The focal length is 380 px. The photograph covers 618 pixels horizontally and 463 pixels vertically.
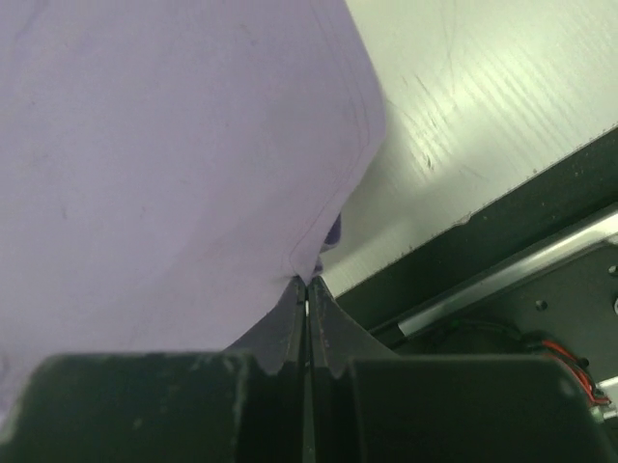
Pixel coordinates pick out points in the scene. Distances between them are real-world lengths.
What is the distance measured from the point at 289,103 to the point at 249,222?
96mm

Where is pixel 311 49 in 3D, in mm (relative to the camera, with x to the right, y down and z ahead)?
(1, -122, 246)

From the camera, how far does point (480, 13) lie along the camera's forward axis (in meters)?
0.203

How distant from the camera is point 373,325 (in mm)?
274

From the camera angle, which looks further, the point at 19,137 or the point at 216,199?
the point at 19,137

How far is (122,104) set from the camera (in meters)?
0.316

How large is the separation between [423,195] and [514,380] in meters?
0.216

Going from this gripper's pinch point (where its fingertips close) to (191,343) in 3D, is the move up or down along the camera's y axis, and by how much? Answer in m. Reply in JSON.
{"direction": "down", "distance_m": 0.088}

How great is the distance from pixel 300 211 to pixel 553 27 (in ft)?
0.600

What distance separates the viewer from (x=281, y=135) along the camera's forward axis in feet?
0.884

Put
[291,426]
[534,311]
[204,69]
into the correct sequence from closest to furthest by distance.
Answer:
1. [291,426]
2. [534,311]
3. [204,69]

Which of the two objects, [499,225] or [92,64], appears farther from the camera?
[92,64]

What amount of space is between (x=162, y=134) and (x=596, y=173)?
11.77 inches

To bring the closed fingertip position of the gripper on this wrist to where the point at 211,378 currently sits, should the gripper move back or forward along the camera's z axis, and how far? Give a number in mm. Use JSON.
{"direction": "back", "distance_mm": 117}

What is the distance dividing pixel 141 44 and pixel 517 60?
264mm

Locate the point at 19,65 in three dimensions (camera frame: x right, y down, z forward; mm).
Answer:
(-284, -168, 368)

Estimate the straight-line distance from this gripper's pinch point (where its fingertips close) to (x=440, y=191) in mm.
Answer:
126

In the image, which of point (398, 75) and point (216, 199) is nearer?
point (398, 75)

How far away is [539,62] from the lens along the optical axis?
198 millimetres

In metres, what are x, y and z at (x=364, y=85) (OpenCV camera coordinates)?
(0.035, -0.095, 0.237)

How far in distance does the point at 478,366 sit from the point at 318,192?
0.799 feet

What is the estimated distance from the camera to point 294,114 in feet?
0.858

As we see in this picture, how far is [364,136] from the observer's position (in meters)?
0.246

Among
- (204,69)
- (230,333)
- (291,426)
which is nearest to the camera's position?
(291,426)

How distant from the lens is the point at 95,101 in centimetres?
33.0

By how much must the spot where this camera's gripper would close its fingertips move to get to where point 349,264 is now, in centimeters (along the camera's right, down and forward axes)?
(3.0, 0.3, 11.9)

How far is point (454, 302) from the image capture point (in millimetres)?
240
